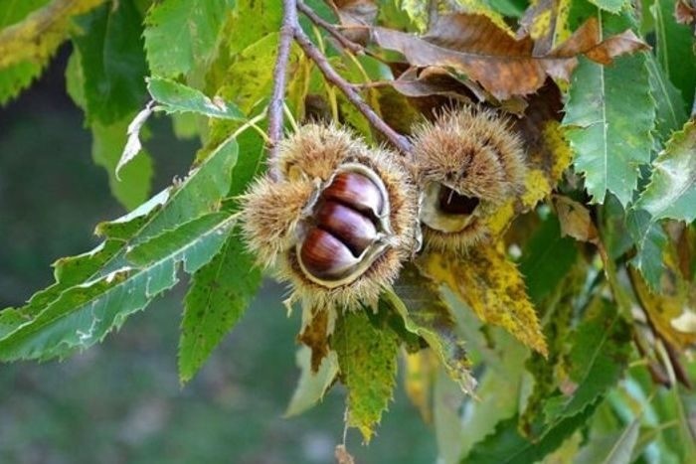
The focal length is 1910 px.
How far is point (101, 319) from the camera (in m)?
0.821
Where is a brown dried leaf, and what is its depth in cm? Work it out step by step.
Location: (502, 52)
Endpoints: (375, 40), (643, 48)
Apparent size = √((643 − 375)² + (48 − 40)²) = 268 px
Real size ≈ 12.3 cm
Depth = focal length × real size ÷ apparent size = 1910 × 12.3 ÷ 268 = 87.7 cm
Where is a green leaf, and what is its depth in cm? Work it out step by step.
Location: (610, 122)
Endpoints: (603, 202), (614, 17)
Apparent size = √((614 − 603)² + (202 − 17)²) = 185 px
Real size ≈ 8.4 cm
Depth = focal length × real size ÷ apparent size = 1910 × 8.4 ÷ 185 = 86.7 cm
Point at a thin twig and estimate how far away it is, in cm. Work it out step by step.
Location: (350, 91)
Endpoints: (294, 32), (408, 152)
Apparent size = √((408 − 294)² + (152 − 32)²) = 166 px
Real size ≈ 7.4 cm
Depth = focal length × real size ÷ apparent size = 1910 × 7.4 ÷ 166 = 85.1 cm
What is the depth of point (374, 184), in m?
0.793
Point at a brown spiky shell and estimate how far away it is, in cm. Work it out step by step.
Location: (297, 204)
Endpoints: (283, 142), (377, 297)
Apparent size = √((377 − 283)² + (297 − 142)²) = 181 px
Real size ≈ 7.6 cm
Depth = focal length × real size ÷ apparent size = 1910 × 7.6 ÷ 181 = 80.2 cm
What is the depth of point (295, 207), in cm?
78.8
